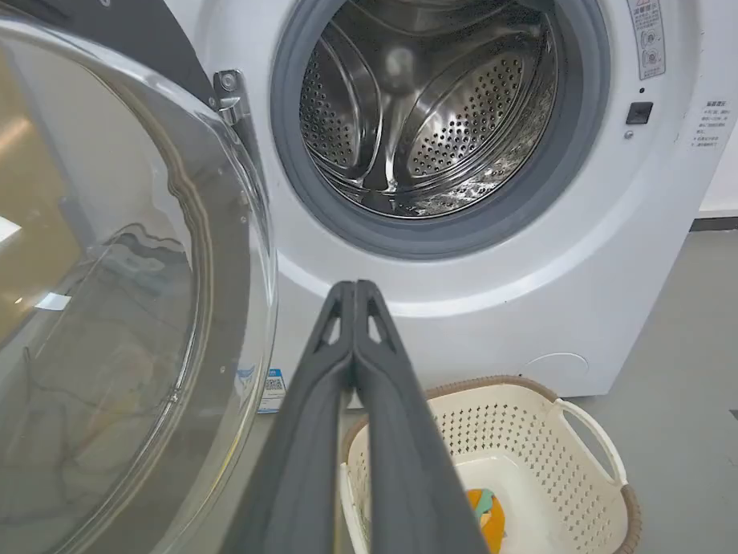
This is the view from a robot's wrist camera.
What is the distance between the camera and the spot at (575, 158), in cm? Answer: About 42.1 centimetres.
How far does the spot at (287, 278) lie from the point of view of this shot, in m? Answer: About 0.486 metres.
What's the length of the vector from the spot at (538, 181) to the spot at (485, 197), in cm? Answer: About 6.4 centimetres.
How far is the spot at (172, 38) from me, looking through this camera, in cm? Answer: About 26.1 centimetres.
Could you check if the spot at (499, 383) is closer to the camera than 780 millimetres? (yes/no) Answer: Yes.
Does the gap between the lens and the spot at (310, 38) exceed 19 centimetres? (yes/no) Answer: Yes.
